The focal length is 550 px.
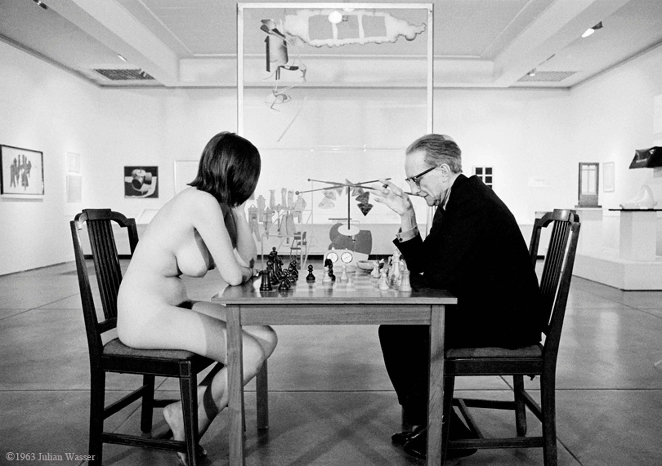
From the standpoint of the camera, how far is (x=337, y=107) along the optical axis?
1042 centimetres

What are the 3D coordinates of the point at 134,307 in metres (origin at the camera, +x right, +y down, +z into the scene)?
(-0.69, 0.26, 1.92)

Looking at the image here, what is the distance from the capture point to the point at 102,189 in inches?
418

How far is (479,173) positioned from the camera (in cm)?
1071

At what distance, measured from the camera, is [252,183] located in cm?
207

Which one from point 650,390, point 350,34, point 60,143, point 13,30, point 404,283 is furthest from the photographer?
point 60,143

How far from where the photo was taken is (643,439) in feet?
7.55

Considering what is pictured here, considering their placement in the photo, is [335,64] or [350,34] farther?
[335,64]

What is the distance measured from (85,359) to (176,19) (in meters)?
5.79

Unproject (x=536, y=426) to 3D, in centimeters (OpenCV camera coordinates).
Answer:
(93, 87, 248)

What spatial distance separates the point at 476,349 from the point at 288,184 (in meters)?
8.04

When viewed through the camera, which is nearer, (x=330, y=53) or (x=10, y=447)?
(x=10, y=447)

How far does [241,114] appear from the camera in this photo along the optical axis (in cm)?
419

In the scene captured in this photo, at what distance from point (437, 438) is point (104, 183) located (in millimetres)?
10121

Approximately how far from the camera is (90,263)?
9.40m

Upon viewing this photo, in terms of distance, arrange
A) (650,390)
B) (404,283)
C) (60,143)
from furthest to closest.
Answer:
(60,143) > (650,390) > (404,283)

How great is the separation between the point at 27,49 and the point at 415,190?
26.5 feet

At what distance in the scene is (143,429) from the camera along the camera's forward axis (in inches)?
93.0

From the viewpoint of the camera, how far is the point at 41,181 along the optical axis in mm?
8633

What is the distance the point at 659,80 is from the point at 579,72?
6.45 feet

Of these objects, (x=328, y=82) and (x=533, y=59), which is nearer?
(x=533, y=59)

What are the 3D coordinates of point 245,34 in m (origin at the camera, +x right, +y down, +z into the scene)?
(-1.29, -3.00, 8.27)

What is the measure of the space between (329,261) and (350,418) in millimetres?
799
